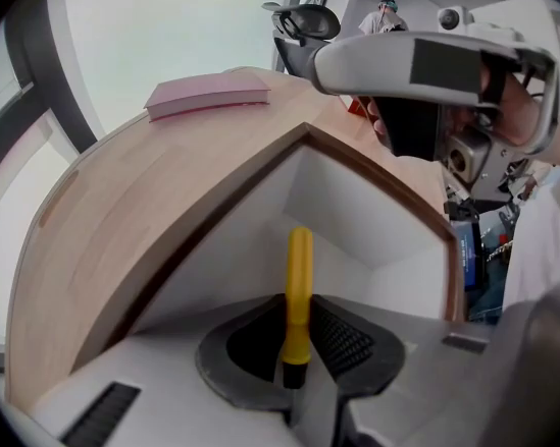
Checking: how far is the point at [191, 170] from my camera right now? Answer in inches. Approx. 6.7 in.
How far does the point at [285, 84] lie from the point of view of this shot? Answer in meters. Approx. 0.358 m.
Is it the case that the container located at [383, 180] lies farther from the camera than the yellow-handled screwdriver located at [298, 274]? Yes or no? No.
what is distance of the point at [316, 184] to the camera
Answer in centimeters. Approx. 10.5 cm.
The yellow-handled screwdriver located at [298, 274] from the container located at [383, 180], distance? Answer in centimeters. Approx. 8.0 cm.
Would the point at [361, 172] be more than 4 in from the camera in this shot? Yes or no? No.
